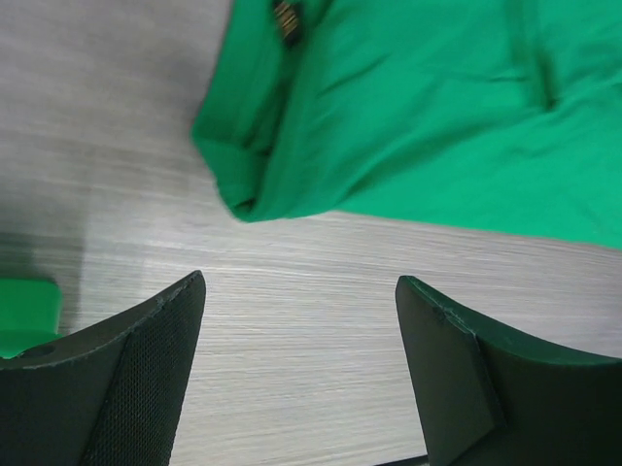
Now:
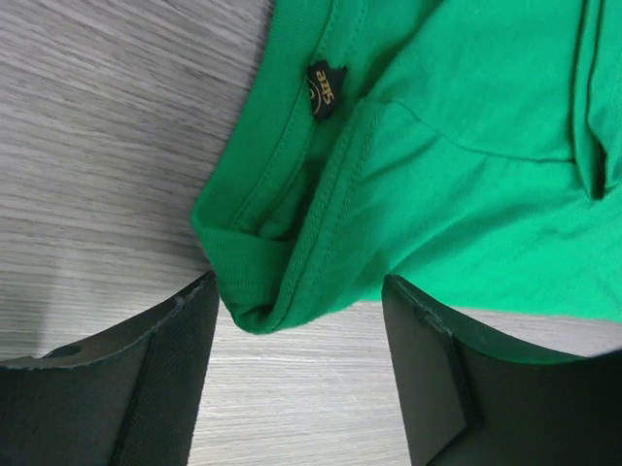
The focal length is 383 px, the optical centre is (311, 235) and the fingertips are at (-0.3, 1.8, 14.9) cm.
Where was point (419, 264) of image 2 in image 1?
[388, 174]
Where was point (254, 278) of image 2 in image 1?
[242, 179]
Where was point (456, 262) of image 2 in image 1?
[424, 176]
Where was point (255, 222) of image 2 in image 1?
[241, 140]
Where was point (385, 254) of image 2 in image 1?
[352, 164]
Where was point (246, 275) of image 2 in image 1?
[236, 177]
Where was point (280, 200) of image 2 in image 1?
[260, 121]
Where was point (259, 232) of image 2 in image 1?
[246, 146]
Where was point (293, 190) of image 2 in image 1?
[271, 111]
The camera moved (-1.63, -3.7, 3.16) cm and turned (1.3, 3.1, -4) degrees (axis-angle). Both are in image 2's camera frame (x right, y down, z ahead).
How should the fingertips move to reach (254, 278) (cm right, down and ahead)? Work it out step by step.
Same point in image 1: (242, 179)
Lens distortion: small
Corrected for the turn = (242, 179) rotated by (-1.3, -3.1, 4) degrees = (224, 182)
Shift in y = 182 - 278 = -96 px
Pixels from centre = 182 - 235 = -53 px
Depth = (focal length · move down - pixels from centre · move ahead) / shift = (383 · (-3.7) - (-53) · 3.16) / (-96) = (-1417.1 - (-167.48)) / (-96) = -1249.62 / (-96) = 13.0 cm
Right of the camera = (x - centre x) · depth / focal length = (254 - 311) · 13.0 / 383 = -1.9 cm
Down from the camera = (y - centre y) · depth / focal length = (278 - 235) · 13.0 / 383 = 1.5 cm
Offset = (right, down, depth) - fingertips = (-1.9, 1.5, 13.0) - (-0.3, 1.8, 14.9) = (-1.6, -0.3, -1.9) cm
Between the fingers? maybe
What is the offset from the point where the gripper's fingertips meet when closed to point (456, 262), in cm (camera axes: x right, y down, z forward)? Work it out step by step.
Same point in image 1: (424, 176)
Lens distortion: small
Corrected for the turn = (424, 176) rotated by (-1.3, -3.1, 4) degrees = (405, 193)
Shift in y = 193 - 262 = -69 px
Pixels from centre = 193 - 235 = -42 px
Depth = (focal length · move down - pixels from centre · move ahead) / shift = (383 · (-3.7) - (-42) · 3.16) / (-69) = (-1417.1 - (-132.72)) / (-69) = -1284.38 / (-69) = 18.6 cm
Right of the camera = (x - centre x) · depth / focal length = (456 - 311) · 18.6 / 383 = 7.0 cm
Down from the camera = (y - centre y) · depth / focal length = (262 - 235) · 18.6 / 383 = 1.3 cm
Offset = (right, down, depth) - fingertips = (7.0, 1.3, 18.6) - (-0.3, 1.8, 14.9) = (7.3, -0.5, 3.7) cm
Between the fingers? no
